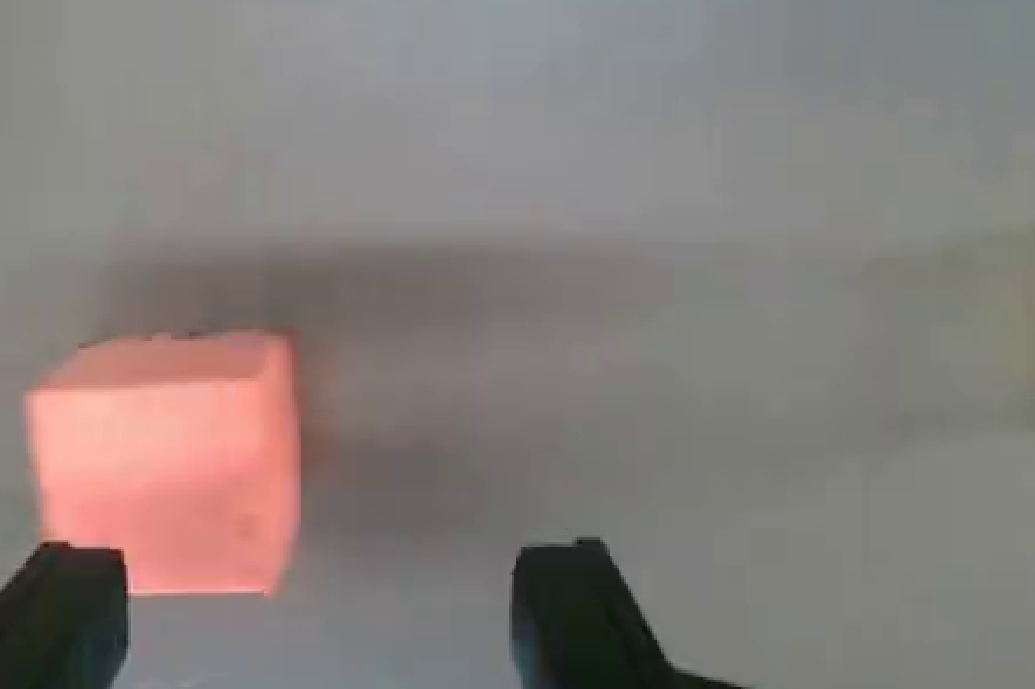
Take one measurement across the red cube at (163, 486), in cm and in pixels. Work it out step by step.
Real size ≈ 7.8 cm
Opposite edges: (163, 335), (163, 594)
Size in the image = 594 − 335 = 259 px
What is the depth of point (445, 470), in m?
0.299
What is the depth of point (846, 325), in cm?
28.7
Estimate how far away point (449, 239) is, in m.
0.287
